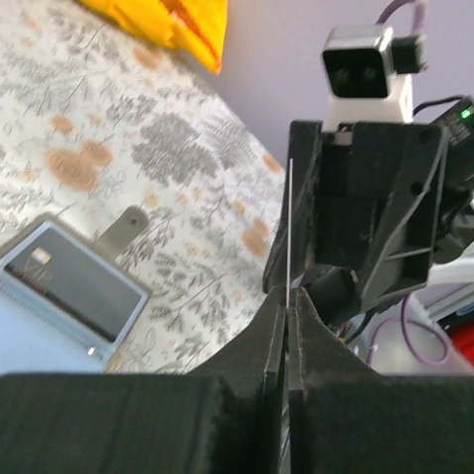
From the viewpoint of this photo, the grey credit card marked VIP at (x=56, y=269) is 30 cm away.
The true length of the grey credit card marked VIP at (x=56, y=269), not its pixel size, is 9 cm.
